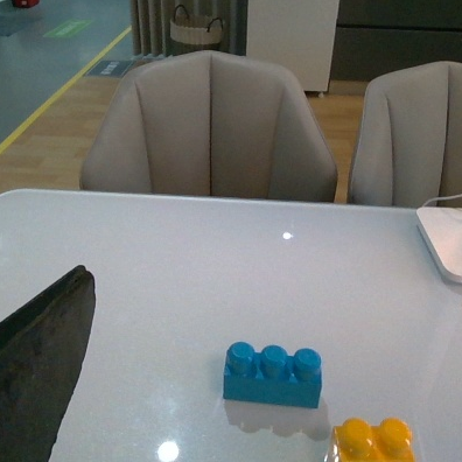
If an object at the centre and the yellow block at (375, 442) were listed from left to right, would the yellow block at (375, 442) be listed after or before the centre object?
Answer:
after
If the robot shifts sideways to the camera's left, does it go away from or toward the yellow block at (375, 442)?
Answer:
away from
